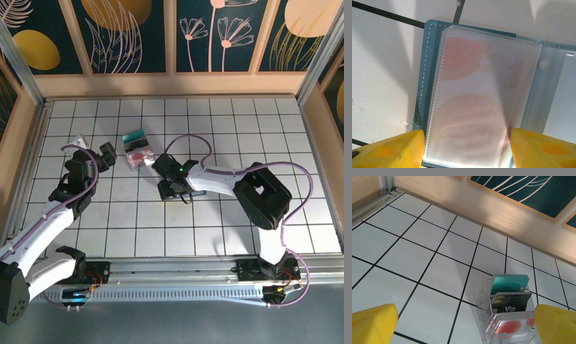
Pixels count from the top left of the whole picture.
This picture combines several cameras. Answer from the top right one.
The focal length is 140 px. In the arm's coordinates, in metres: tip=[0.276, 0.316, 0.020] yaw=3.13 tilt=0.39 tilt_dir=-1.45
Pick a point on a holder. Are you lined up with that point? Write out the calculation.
Holder: pixel (424, 70)
Where the gripper would land: (467, 135)
Gap right in the picture ~ -0.030 m
Gap up in the picture ~ 0.045 m
Picture right, in the arm's axes = (cos(yaw), sin(yaw)) = (cos(3.13), sin(3.13)) = (-1.000, 0.012)
Picture up, in the arm's axes = (-sin(yaw), cos(yaw)) = (-0.012, -1.000)
Move = gap right * picture right + gap up * picture up = -0.030 * (-1.000, 0.012) + 0.045 * (-0.012, -1.000) = (0.029, -0.045) m
Goal = tip + move = (0.276, 0.316) + (0.029, -0.045) = (0.305, 0.271) m
Length of the move = sqrt(0.029**2 + (-0.045)**2) = 0.054 m
Lined up (within 0.02 m)? 0.054 >= 0.02, so no
